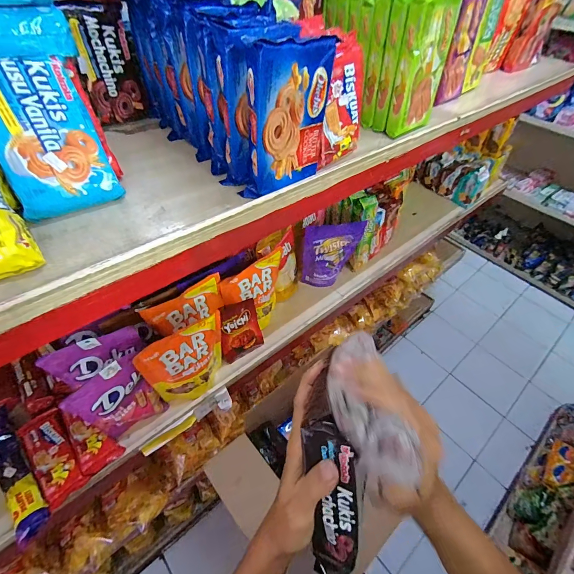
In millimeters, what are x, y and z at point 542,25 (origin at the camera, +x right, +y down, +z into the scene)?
(733, -750, 894)

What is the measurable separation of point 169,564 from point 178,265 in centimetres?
127.7

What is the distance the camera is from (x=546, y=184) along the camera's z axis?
2.006 meters

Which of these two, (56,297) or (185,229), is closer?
(56,297)

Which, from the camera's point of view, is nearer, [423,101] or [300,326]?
[423,101]

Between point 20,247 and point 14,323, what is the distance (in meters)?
0.075

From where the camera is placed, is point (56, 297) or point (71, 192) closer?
point (56, 297)

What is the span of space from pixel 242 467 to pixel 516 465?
4.274ft

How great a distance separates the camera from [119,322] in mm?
551

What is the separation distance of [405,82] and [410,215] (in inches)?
25.64

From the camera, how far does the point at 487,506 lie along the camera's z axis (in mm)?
1283

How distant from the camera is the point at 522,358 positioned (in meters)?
1.765

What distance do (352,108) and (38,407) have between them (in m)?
0.773

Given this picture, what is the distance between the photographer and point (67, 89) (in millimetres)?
352

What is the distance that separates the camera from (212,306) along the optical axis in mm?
633

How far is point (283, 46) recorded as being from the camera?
31.4 centimetres

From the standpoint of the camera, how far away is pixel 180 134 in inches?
20.41

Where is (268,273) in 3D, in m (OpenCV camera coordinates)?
(-0.039, -0.030, 0.669)

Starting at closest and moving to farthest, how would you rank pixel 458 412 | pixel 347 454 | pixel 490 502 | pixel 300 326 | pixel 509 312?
pixel 347 454 < pixel 300 326 < pixel 490 502 < pixel 458 412 < pixel 509 312

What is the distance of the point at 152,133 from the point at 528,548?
164.2 cm

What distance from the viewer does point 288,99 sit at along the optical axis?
1.173 ft

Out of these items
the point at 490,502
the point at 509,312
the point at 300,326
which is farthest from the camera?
the point at 509,312

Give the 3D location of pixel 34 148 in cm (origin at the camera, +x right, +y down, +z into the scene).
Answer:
(-27.7, -15.2, 34.2)
